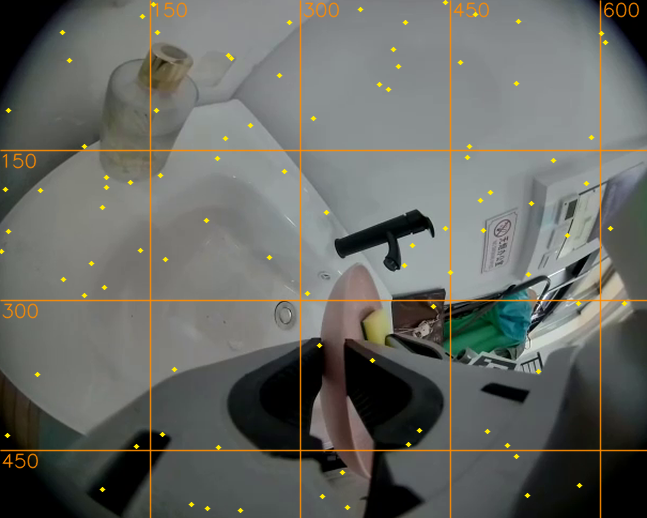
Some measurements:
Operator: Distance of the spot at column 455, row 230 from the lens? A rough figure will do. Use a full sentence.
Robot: Looking through the camera, the spot at column 455, row 230 is about 36 cm away.
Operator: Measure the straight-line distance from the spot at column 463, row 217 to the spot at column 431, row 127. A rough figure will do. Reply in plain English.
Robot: Straight-line distance, the spot at column 463, row 217 to the spot at column 431, row 127: 25 cm.
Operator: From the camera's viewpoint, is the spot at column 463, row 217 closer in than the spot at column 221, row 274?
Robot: No.
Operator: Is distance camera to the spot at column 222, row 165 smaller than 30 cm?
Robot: Yes.
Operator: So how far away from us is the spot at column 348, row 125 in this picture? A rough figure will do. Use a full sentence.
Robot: From the lens, the spot at column 348, row 125 is about 24 cm away.
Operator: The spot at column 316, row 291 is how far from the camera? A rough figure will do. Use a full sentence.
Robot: The spot at column 316, row 291 sits 37 cm from the camera.
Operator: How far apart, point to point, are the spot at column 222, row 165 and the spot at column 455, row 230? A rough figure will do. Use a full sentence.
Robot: The distance separating the spot at column 222, row 165 and the spot at column 455, row 230 is roughly 53 cm.
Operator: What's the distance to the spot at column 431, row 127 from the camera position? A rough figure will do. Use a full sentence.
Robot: The camera sees the spot at column 431, row 127 at a depth of 22 cm.
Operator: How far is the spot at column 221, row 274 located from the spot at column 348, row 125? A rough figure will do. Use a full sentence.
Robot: A straight line from the spot at column 221, row 274 to the spot at column 348, row 125 would be 34 cm long.
